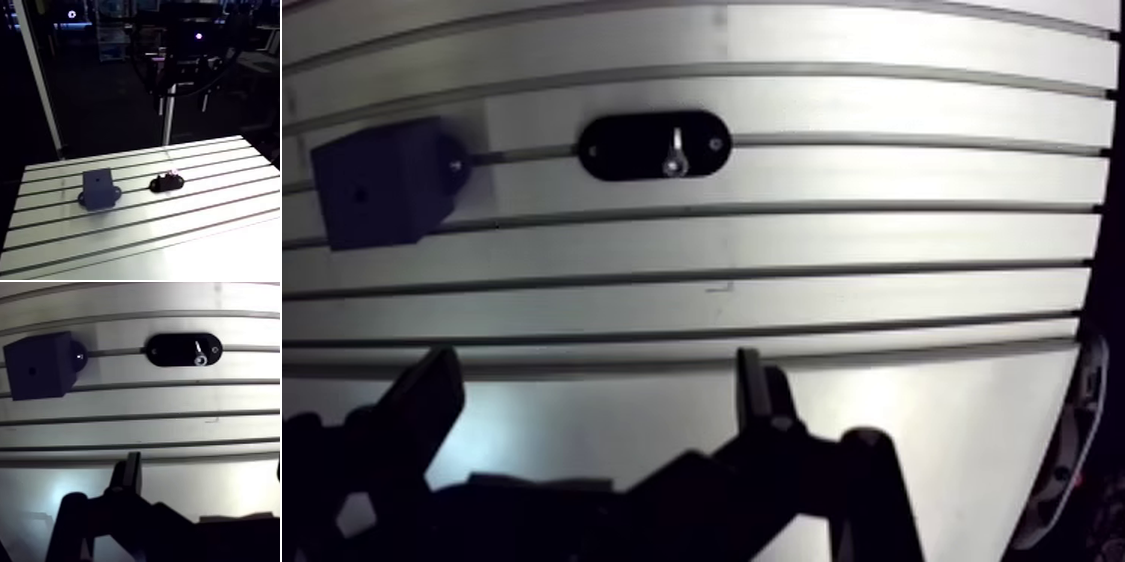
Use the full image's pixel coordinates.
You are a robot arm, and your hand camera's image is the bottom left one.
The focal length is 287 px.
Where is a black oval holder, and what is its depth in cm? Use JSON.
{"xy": [182, 350], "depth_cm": 37.3}
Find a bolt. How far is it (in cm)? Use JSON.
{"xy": [199, 355], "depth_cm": 34.3}
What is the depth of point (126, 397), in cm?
41.7
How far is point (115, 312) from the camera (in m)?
0.363
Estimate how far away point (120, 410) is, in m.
0.425
